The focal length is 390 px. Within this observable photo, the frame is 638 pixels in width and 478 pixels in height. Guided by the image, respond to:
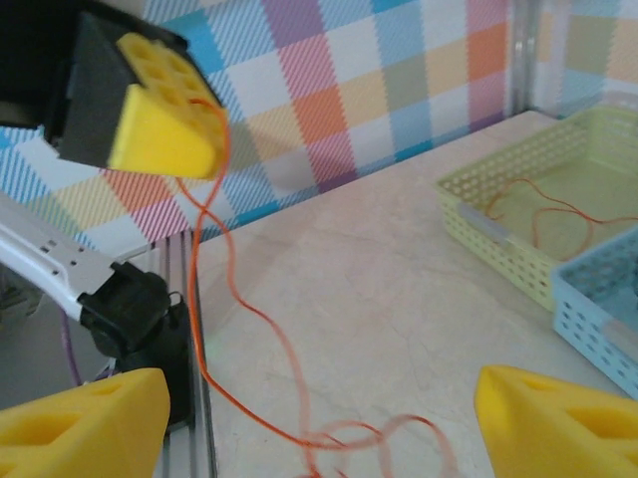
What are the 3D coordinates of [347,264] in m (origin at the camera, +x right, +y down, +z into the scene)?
(0.048, 0.035, 0.565)

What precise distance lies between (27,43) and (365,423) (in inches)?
14.97

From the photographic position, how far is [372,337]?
18.00 inches

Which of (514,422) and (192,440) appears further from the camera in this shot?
(192,440)

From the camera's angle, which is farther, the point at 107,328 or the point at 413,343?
the point at 413,343

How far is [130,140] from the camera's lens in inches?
5.73

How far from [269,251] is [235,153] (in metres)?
0.200

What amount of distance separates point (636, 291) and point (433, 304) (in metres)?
0.204

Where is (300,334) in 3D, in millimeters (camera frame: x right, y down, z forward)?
(-17, 117, 489)

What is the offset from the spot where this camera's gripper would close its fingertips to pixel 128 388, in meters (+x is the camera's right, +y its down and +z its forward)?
(-0.039, -0.005, -0.014)

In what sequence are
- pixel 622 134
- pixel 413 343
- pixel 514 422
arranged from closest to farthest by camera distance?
pixel 514 422 → pixel 413 343 → pixel 622 134

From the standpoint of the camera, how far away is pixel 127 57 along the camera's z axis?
0.146m

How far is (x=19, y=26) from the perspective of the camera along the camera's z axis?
14.4cm

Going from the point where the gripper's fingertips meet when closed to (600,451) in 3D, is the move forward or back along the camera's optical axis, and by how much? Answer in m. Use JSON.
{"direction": "back", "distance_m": 0.036}

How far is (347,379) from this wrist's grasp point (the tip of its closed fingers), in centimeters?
35.1

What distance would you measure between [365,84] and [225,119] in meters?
0.599

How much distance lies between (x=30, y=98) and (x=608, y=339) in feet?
1.329

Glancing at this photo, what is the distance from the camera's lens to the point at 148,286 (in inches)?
17.04

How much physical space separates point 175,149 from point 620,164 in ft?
2.109

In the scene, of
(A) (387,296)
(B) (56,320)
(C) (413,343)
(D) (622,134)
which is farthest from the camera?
(B) (56,320)

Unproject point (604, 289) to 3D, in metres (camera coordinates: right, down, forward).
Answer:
(0.299, 0.050, 0.400)

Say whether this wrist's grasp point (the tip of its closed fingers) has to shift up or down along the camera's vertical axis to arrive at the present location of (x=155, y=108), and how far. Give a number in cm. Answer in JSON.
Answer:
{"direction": "up", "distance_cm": 8.3}

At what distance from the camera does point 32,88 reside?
0.524 ft

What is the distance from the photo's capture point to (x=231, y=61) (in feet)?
2.043

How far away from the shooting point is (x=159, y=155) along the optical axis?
15.0 cm

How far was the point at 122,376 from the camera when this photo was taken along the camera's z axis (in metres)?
0.086
